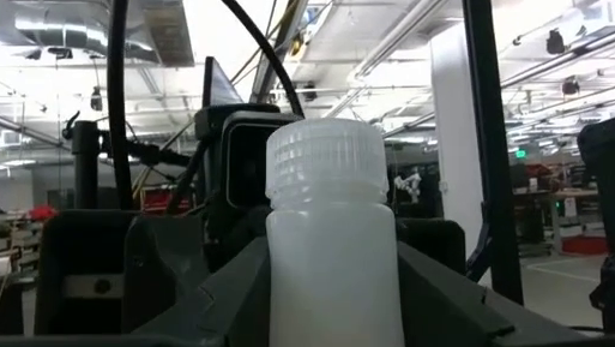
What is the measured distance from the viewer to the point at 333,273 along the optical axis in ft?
0.280

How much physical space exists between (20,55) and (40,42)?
474 mm

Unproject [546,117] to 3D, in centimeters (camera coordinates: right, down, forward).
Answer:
(322.4, -75.9, 533.8)

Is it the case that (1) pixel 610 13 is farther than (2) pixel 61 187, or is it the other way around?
(2) pixel 61 187

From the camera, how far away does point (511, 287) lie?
60.3cm

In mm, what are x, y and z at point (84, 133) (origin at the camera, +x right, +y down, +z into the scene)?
(-495, -88, 847)

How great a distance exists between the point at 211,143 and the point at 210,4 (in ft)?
10.812

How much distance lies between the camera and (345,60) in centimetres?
473.0

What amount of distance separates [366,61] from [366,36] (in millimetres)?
382

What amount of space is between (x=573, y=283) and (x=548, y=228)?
1.849 m

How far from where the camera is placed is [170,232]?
0.139m

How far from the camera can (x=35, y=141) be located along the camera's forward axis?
16.070 ft

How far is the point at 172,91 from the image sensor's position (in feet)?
15.837

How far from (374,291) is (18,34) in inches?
151.71

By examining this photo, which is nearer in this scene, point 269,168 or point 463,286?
point 463,286

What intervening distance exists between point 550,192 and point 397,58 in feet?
9.964

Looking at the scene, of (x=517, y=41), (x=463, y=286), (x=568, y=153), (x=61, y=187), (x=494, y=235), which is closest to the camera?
(x=463, y=286)

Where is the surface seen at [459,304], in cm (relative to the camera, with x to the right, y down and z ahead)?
(2.8, 2.4, 7.0)

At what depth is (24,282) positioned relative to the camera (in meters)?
3.340

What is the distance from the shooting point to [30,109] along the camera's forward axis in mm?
4619

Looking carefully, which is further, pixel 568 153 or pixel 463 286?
pixel 568 153

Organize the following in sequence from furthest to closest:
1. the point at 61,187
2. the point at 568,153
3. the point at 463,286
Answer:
1. the point at 568,153
2. the point at 61,187
3. the point at 463,286

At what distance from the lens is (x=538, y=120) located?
17.610 feet
